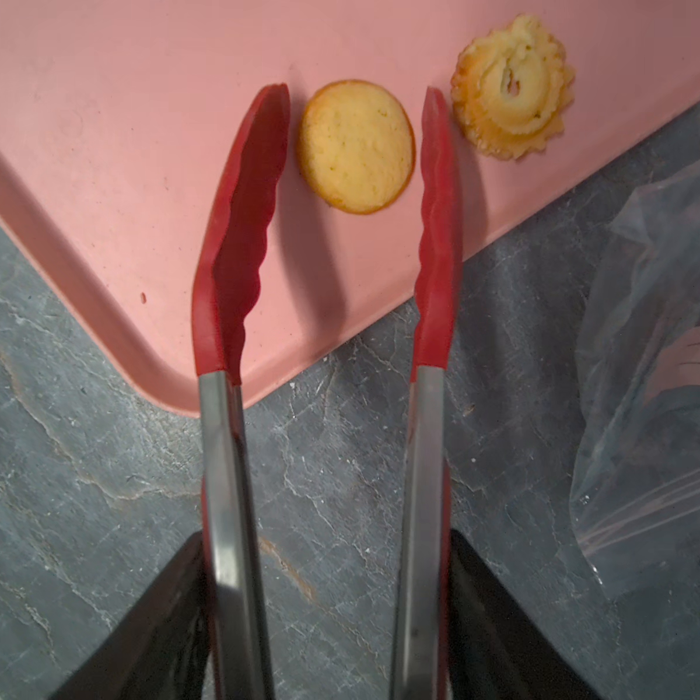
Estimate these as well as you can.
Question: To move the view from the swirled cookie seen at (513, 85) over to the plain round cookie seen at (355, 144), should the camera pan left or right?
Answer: Left.

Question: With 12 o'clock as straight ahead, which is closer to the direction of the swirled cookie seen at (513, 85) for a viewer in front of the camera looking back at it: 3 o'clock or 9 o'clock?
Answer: 9 o'clock.

